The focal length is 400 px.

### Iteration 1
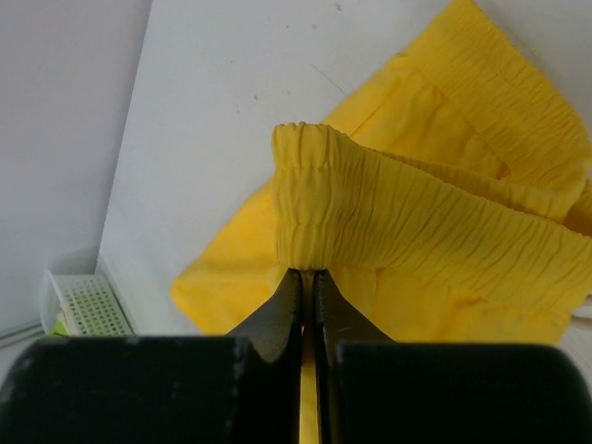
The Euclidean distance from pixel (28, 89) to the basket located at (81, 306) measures 0.458 meters.

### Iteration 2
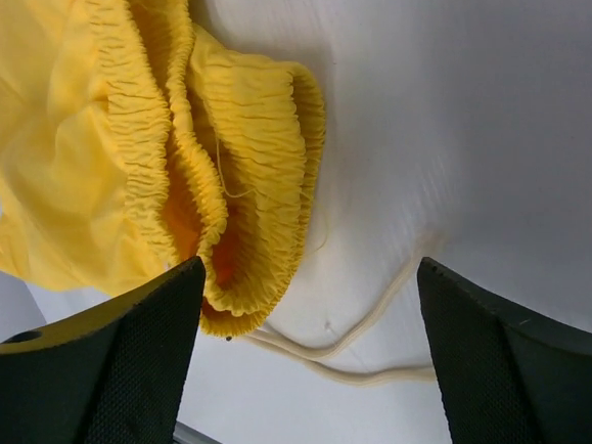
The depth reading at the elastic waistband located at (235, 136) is 0.170 meters.

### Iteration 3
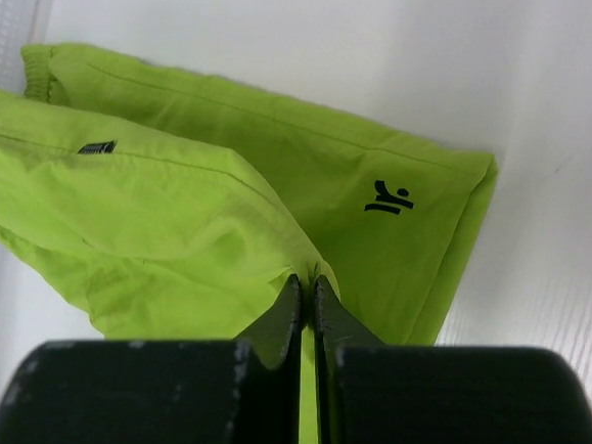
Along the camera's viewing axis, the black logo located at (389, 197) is 0.286 meters out.

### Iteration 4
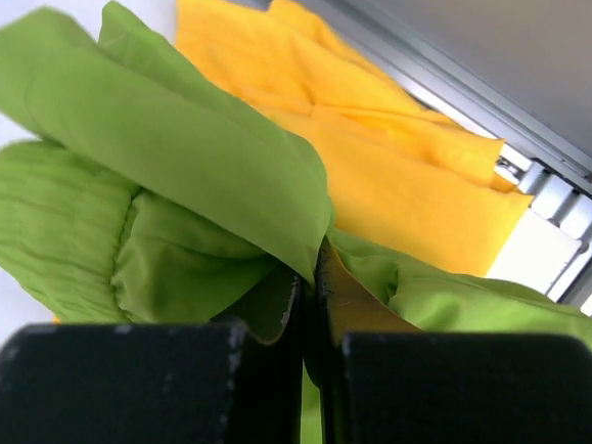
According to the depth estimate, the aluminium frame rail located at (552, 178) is 0.337 meters from the camera.
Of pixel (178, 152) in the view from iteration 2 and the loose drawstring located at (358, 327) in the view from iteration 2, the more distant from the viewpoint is the loose drawstring located at (358, 327) in the view from iteration 2.
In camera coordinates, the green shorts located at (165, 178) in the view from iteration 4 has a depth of 0.142 meters.
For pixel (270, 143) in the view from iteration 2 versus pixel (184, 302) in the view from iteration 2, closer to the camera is pixel (184, 302) in the view from iteration 2.
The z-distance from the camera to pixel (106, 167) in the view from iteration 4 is 0.152 meters.
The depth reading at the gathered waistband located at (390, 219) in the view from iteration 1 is 0.197 meters.
